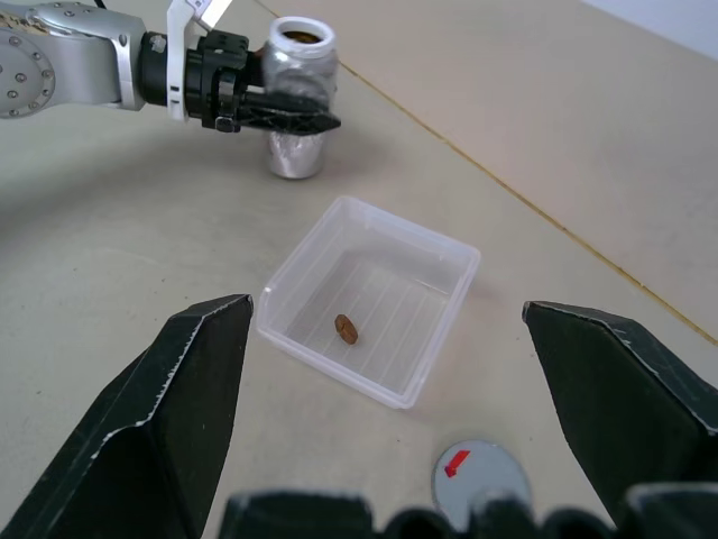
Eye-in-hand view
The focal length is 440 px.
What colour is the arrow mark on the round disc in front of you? The arrow mark is red.
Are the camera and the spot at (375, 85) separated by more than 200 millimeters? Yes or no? Yes
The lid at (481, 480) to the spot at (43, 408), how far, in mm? Roughly 254 millimeters
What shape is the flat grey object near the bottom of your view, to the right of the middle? It is round, like a disc.
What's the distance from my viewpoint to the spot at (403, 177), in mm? Roughly 383 millimeters
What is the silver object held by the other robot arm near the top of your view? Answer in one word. Jar
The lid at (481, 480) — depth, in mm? Roughly 246 millimeters
